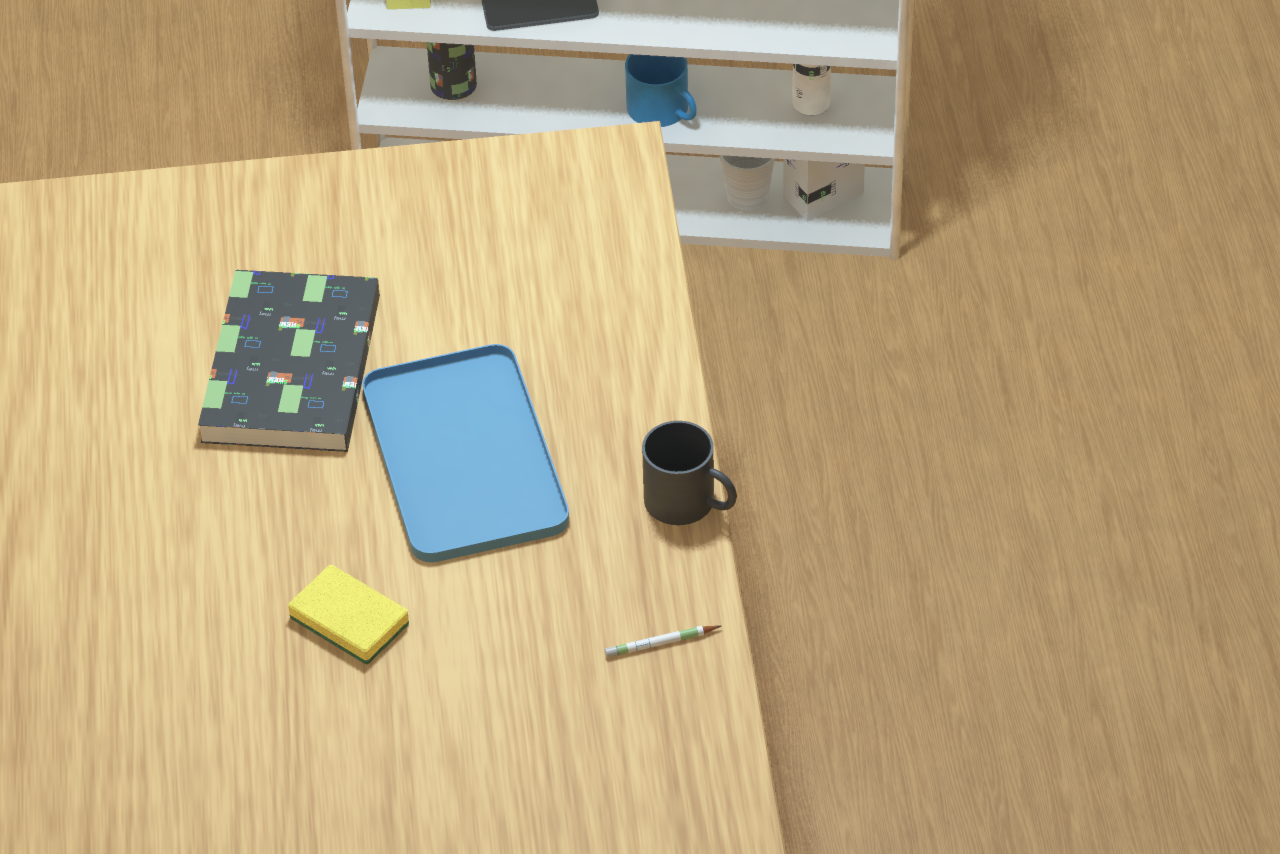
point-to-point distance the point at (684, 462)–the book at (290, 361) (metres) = 0.48
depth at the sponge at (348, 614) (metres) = 4.09
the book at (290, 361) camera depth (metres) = 4.34
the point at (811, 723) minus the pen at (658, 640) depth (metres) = 0.74
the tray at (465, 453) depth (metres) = 4.28
